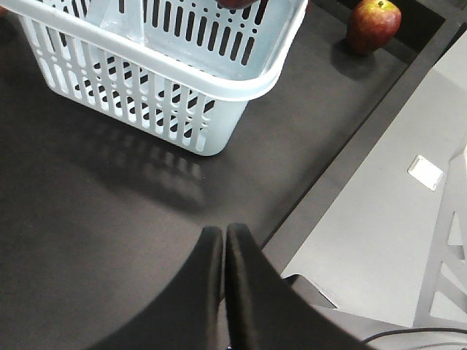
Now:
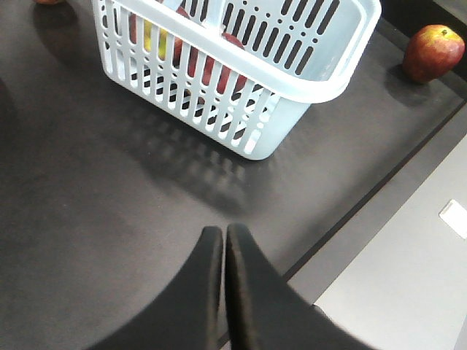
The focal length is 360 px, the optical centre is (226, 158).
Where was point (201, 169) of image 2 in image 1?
[156, 172]
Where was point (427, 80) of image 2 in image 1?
[371, 51]
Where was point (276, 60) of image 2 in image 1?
[221, 53]
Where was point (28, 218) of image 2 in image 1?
out of view
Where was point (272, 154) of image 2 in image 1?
[224, 148]
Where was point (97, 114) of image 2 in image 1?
[45, 131]
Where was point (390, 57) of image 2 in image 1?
[335, 32]
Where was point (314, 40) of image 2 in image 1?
[254, 30]
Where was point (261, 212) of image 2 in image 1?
[220, 205]
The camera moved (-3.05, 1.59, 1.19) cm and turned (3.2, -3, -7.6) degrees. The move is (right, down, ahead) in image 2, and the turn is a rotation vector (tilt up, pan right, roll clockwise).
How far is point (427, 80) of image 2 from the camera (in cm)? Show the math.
In image 1: (371, 51)
Lens distortion: small
Without the rotation = (371, 51) rotated by (-3.2, 3, 7.6) degrees = (403, 92)
Shift in x = 403 - 427 = -24 px
Pixels from centre = 403 - 226 = 177 px
Depth = (focal length * move right - pixels from centre * move ahead) / shift = (360 * (-3.05) - 177 * 1.19) / (-24) = (-1098 - 210.63) / (-24) = -1308.63 / (-24) = 54.5 cm
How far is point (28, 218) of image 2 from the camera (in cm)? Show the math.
In image 1: out of view, so can't triangulate
Estimated depth ~ 32.0 cm
